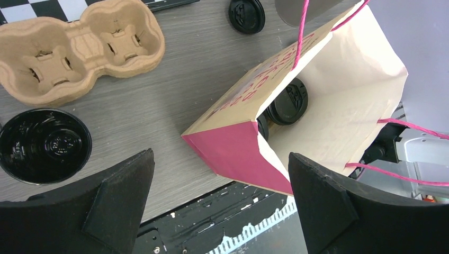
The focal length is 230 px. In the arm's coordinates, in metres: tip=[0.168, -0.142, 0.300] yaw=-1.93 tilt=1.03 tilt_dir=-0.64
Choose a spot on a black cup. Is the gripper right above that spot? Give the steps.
Black cup: at (45, 139)
Where the gripper would land: (154, 152)
Gap right in the image: about -0.154 m
Gap up in the image: about 0.018 m
Image right, in the arm's axes = (cos(yaw), sin(yaw)) = (cos(-1.93), sin(-1.93)) = (-0.352, -0.936)
Image up, in the arm's axes = (-sin(yaw), cos(yaw)) = (0.936, -0.352)
Move = gap right * image right + gap up * image up = -0.154 * (-0.352, -0.936) + 0.018 * (0.936, -0.352) = (0.071, 0.138) m
Goal = tip + move = (0.168, -0.142) + (0.071, 0.138) = (0.239, -0.004) m
Distance to move = sqrt(0.071^2 + 0.138^2) = 0.155 m
Lined up (within 0.02 m)? 0.155 >= 0.02, so no
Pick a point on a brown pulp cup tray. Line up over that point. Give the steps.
Brown pulp cup tray: at (58, 54)
Where the gripper would land: (154, 152)
Gap right in the image: about -0.145 m
Gap up in the image: about 0.142 m
Image right, in the arm's axes = (cos(yaw), sin(yaw)) = (cos(-1.93), sin(-1.93)) = (-0.352, -0.936)
Image up, in the arm's axes = (-sin(yaw), cos(yaw)) = (0.936, -0.352)
Move = gap right * image right + gap up * image up = -0.145 * (-0.352, -0.936) + 0.142 * (0.936, -0.352) = (0.184, 0.086) m
Goal = tip + move = (0.168, -0.142) + (0.184, 0.086) = (0.352, -0.056) m
Distance to move = sqrt(0.184^2 + 0.086^2) = 0.203 m
Lined up to begin with (within 0.02 m)? 0.203 >= 0.02, so no
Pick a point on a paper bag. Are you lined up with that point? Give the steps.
Paper bag: at (350, 70)
Where the gripper would land: (154, 152)
Gap right in the image: about 0.236 m
Gap up in the image: about 0.119 m
Image right, in the arm's axes = (cos(yaw), sin(yaw)) = (cos(-1.93), sin(-1.93)) = (-0.352, -0.936)
Image up, in the arm's axes = (-sin(yaw), cos(yaw)) = (0.936, -0.352)
Move = gap right * image right + gap up * image up = 0.236 * (-0.352, -0.936) + 0.119 * (0.936, -0.352) = (0.028, -0.263) m
Goal = tip + move = (0.168, -0.142) + (0.028, -0.263) = (0.196, -0.405) m
Distance to move = sqrt(0.028^2 + (-0.263)^2) = 0.264 m
Lined up (within 0.02 m)? 0.264 >= 0.02, so no
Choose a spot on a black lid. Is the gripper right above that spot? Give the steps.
Black lid: at (247, 13)
Where the gripper would land: (154, 152)
Gap right in the image: about 0.185 m
Gap up in the image: about 0.303 m
Image right, in the arm's axes = (cos(yaw), sin(yaw)) = (cos(-1.93), sin(-1.93)) = (-0.352, -0.936)
Image up, in the arm's axes = (-sin(yaw), cos(yaw)) = (0.936, -0.352)
Move = gap right * image right + gap up * image up = 0.185 * (-0.352, -0.936) + 0.303 * (0.936, -0.352) = (0.218, -0.280) m
Goal = tip + move = (0.168, -0.142) + (0.218, -0.280) = (0.386, -0.422) m
Distance to move = sqrt(0.218^2 + (-0.280)^2) = 0.355 m
Lined up (within 0.02 m)? 0.355 >= 0.02, so no
